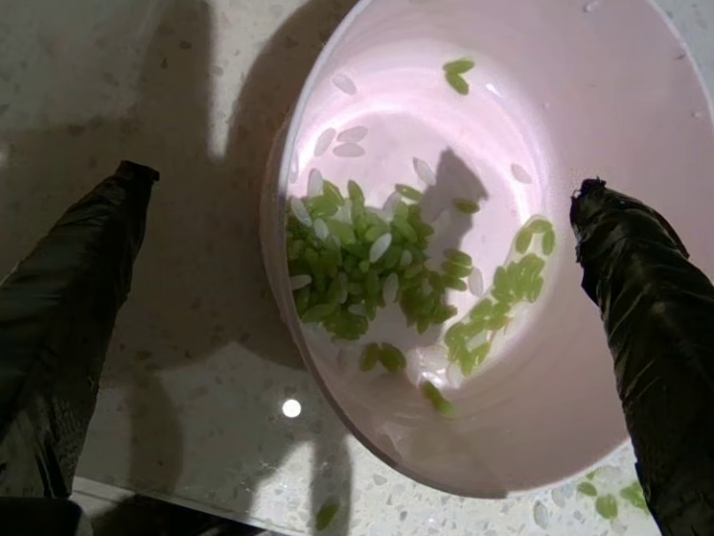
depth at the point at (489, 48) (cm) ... 19.4
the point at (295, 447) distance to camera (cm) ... 20.1
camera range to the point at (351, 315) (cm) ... 19.9
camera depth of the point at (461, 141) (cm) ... 21.0
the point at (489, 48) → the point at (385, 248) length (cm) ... 6.9
